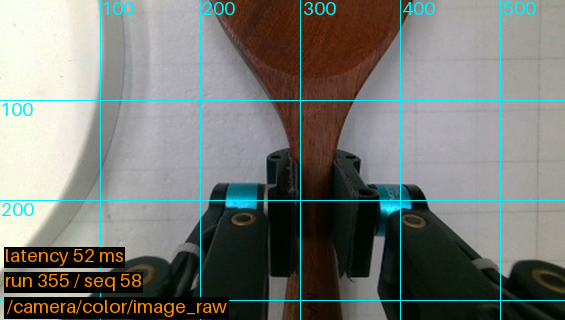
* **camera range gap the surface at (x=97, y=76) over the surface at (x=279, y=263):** 0.02m
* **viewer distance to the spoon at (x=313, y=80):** 0.08m
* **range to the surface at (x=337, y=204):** 0.08m
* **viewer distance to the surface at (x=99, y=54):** 0.10m
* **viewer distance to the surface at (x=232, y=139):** 0.11m
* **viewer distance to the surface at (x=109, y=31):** 0.10m
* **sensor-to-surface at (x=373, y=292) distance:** 0.11m
